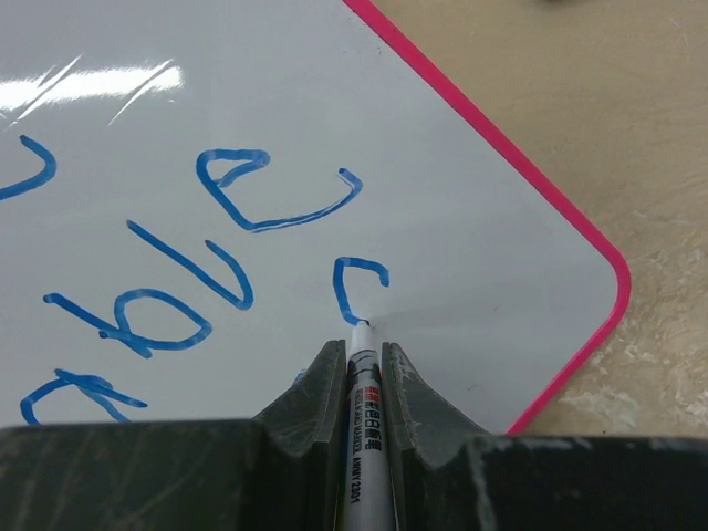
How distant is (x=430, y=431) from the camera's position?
7.9 cm

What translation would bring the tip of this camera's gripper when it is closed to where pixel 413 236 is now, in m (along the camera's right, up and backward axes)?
(0.017, 0.039, -0.026)

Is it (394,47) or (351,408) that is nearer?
(351,408)

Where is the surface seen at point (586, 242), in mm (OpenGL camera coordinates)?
(90, 9, -182)

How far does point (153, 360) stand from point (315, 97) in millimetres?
108

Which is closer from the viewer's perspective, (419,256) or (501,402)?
(419,256)

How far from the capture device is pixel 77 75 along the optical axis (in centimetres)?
14.9

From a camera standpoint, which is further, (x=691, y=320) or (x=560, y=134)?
(x=560, y=134)

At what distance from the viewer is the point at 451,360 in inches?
7.47

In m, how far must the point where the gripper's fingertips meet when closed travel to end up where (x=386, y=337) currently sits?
0.037

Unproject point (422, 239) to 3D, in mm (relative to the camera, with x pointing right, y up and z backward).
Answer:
(25, 9, -174)

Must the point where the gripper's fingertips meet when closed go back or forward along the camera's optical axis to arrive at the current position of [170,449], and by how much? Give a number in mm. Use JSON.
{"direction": "back", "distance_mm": 114}

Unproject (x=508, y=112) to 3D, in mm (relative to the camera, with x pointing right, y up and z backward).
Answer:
(89, 89, -275)

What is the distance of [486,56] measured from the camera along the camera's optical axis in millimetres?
291

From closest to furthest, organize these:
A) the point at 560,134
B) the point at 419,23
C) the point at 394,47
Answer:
the point at 394,47, the point at 560,134, the point at 419,23

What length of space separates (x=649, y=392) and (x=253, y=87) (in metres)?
0.207

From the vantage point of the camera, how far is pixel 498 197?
17.3 centimetres

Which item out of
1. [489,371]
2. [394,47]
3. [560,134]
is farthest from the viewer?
[560,134]

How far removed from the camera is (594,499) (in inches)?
1.21

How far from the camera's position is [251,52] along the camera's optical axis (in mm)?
151

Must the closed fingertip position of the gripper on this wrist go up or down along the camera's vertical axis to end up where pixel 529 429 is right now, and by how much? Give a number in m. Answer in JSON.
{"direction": "down", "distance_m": 0.051}

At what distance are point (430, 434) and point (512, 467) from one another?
0.153ft

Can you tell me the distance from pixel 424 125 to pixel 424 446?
12.0 cm

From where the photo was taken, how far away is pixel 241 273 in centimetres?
17.2

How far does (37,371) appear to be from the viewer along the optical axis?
17.1 centimetres

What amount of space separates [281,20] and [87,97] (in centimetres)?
6.4
